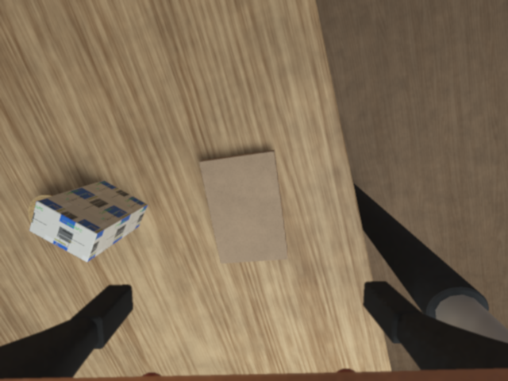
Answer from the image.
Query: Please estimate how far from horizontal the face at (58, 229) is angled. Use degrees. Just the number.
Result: 0
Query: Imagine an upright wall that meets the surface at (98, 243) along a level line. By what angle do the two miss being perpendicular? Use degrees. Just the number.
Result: 89
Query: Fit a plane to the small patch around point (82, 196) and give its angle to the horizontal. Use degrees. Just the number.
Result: 90
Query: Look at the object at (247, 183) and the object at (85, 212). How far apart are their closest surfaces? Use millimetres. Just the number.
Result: 119
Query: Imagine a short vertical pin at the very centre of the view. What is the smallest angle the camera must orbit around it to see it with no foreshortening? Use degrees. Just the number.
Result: 73
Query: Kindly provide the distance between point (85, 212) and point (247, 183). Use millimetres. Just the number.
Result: 232
